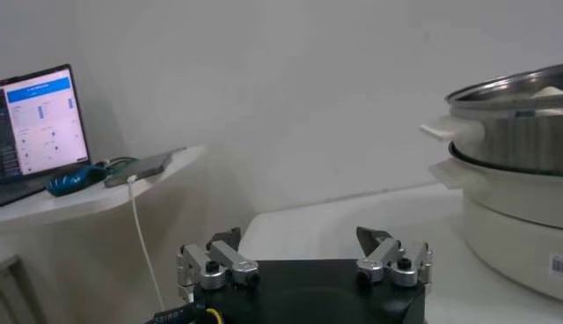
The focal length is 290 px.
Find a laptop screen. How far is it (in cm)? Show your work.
Location: (35, 119)
Edges: (26, 75), (45, 170)
Size in pixels = sqrt((45 - 26)^2 + (170 - 75)^2) = 97 px
Real size ≈ 23.1 cm
Depth = focal length * real size / size in pixels = 290 * 23.1 / 97 = 69.1 cm
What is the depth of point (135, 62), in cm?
71.3
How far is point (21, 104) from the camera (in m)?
0.688
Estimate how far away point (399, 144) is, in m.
0.661
